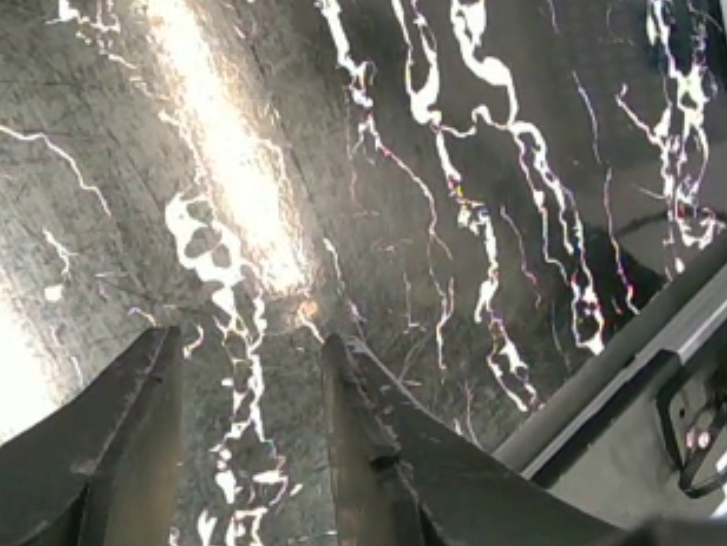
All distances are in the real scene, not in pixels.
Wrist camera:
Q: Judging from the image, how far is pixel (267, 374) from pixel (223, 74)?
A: About 12.2 centimeters, straight-line.
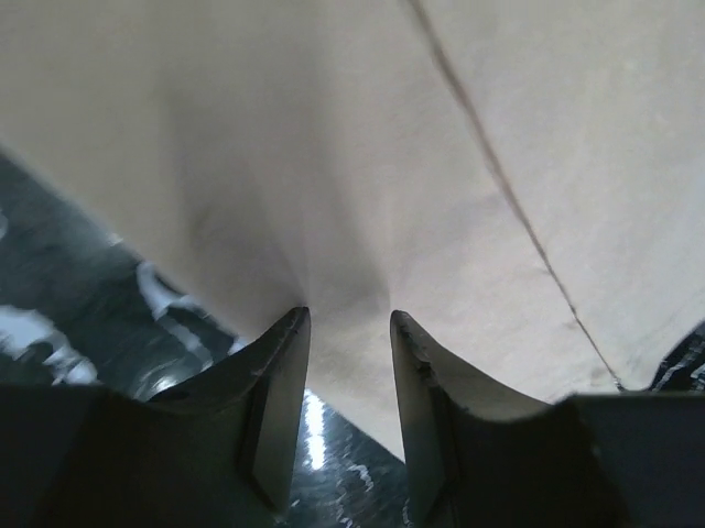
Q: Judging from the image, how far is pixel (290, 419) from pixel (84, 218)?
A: About 8.0 centimeters, straight-line.
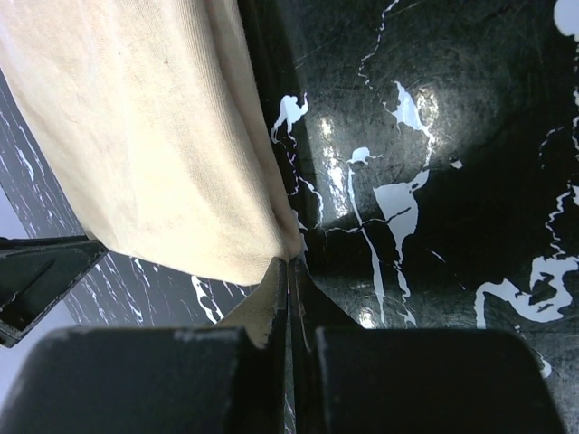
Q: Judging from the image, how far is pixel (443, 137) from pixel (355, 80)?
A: About 3.0 centimeters, straight-line.
